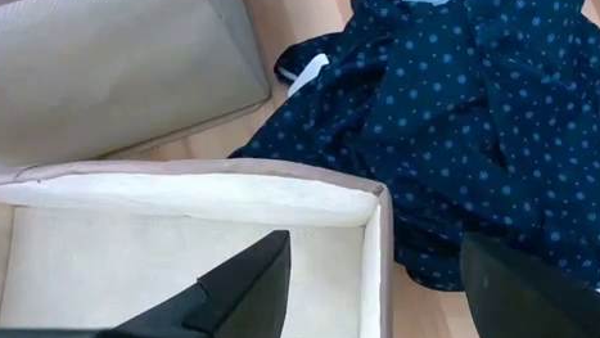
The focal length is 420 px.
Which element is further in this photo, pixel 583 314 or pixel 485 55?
pixel 485 55

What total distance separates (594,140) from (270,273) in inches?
10.58

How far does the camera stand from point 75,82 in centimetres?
23.1

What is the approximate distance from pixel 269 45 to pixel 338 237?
0.175 metres

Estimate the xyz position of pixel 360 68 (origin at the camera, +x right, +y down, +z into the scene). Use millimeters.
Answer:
(39, -65, 267)

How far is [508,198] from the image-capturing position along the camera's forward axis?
233mm

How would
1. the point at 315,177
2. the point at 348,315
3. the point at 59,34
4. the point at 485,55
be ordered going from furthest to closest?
1. the point at 348,315
2. the point at 485,55
3. the point at 59,34
4. the point at 315,177

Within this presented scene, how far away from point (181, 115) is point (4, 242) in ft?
0.566

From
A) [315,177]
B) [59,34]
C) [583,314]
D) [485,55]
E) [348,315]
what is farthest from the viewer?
[348,315]

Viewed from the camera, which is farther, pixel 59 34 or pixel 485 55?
pixel 485 55

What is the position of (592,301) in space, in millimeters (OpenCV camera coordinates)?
(48, 22, 63)

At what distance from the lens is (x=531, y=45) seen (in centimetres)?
23.9

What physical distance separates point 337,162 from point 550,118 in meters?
0.140

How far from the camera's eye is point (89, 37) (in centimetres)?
20.1

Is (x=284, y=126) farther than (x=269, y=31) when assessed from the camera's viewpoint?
No

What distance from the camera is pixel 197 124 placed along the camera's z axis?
351 millimetres

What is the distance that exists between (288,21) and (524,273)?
33.2 cm

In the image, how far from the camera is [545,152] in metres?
0.253

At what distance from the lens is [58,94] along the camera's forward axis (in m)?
0.236

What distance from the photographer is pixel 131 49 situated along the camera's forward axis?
221 mm

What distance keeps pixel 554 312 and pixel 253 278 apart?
0.051 meters

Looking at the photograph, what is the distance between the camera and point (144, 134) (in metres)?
0.331

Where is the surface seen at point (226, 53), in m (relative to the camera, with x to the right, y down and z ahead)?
(-0.044, -0.071, 0.263)
